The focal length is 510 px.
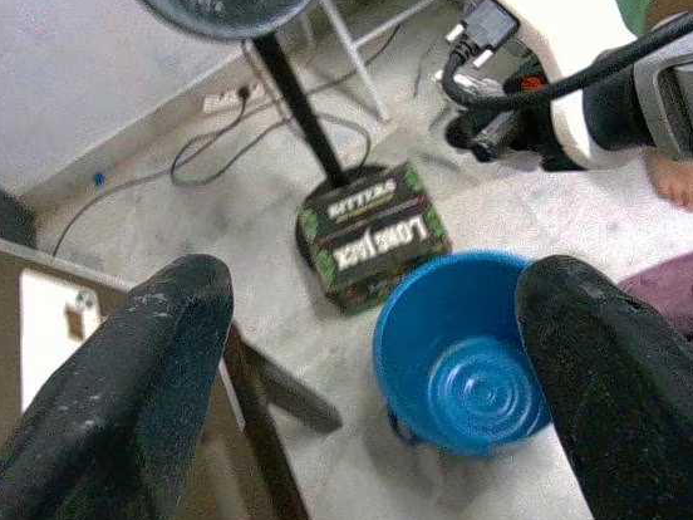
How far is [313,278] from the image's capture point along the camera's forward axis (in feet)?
3.366

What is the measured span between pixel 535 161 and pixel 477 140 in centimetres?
4.4

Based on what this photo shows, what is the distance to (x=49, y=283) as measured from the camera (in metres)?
0.314

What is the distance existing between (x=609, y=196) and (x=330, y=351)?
1.936 ft

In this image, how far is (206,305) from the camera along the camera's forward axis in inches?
3.28

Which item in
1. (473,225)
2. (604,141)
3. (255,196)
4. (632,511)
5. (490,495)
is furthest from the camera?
(255,196)

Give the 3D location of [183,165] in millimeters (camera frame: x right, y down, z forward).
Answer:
(-412, -240, 1282)

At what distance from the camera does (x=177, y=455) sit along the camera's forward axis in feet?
0.249

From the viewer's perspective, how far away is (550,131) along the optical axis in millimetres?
265

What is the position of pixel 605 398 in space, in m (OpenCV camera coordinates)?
(0.037, 0.020, 0.072)

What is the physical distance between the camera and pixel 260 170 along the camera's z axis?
3.967ft

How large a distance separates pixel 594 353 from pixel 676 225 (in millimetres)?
978

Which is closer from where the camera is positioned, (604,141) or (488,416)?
(604,141)

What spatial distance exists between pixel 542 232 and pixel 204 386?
3.088 ft

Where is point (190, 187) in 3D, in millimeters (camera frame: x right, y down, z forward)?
(-381, -176, 1235)

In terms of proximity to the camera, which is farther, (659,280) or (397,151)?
(397,151)

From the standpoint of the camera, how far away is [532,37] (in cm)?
21.5

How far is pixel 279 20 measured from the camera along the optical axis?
55.9 cm

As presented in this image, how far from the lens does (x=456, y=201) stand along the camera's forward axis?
1.021 meters

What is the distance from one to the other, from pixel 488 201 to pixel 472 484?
0.515 m

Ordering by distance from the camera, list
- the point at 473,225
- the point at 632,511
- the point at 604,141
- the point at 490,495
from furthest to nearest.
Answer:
the point at 473,225 → the point at 490,495 → the point at 604,141 → the point at 632,511

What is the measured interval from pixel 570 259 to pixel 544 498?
0.790m

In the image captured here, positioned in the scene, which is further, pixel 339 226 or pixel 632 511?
pixel 339 226
